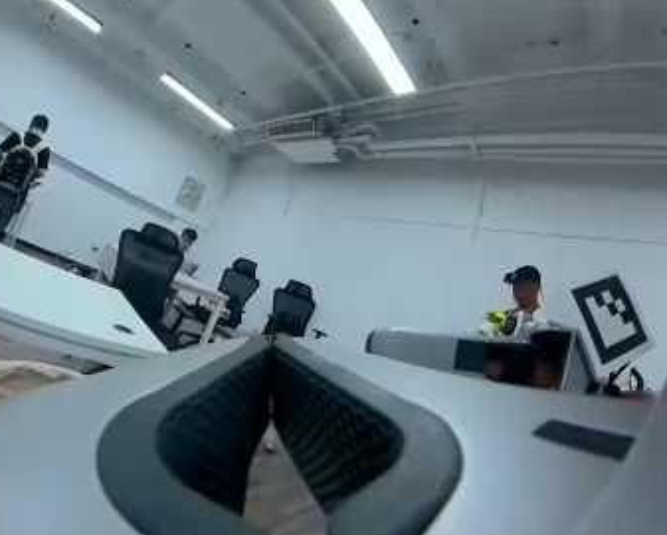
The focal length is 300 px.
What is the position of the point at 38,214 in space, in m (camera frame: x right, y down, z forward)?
(-4.199, -0.509, 3.021)

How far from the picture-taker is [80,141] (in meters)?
3.146

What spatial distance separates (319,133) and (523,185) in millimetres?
2320

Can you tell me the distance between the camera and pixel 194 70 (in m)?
3.138

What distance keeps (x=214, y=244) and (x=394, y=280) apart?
3282 mm

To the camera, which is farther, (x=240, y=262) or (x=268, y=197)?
(x=268, y=197)

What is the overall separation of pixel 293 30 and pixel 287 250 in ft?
9.118

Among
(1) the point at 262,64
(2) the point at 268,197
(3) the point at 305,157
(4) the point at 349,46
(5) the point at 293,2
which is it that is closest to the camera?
(5) the point at 293,2

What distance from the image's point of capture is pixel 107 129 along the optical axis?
3398mm

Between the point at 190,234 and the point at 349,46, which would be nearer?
the point at 349,46

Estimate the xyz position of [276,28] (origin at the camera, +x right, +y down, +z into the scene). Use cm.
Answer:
(-48.8, -236.5, 234.3)

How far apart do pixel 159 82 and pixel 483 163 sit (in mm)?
4649

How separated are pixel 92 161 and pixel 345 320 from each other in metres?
4.246

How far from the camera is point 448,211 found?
3139mm

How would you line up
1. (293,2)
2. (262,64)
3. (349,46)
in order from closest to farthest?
(293,2), (349,46), (262,64)

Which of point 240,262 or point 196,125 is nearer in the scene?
point 240,262

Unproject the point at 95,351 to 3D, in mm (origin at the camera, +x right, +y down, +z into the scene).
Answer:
(-572, 246, 621)

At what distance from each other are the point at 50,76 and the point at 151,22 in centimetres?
182.9

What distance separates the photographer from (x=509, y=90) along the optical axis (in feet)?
8.113

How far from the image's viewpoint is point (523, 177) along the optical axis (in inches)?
110.22

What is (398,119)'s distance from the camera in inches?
136.00

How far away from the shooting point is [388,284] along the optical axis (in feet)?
10.744

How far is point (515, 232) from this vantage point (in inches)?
107.90
